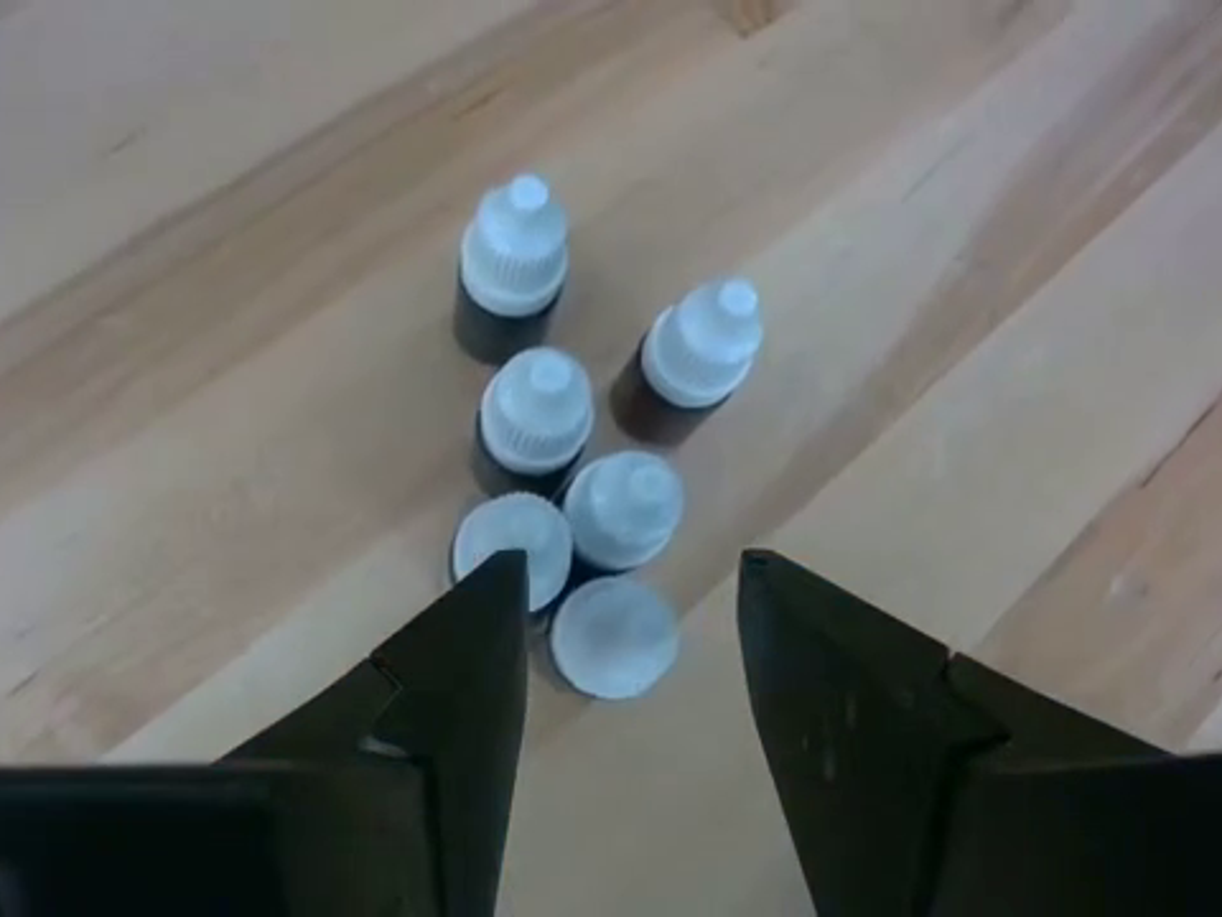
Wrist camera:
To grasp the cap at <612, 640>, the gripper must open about 2 cm.
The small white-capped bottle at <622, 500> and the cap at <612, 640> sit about 2 cm from each other.
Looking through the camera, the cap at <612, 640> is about 12 cm away.
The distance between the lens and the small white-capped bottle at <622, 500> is 12 cm.
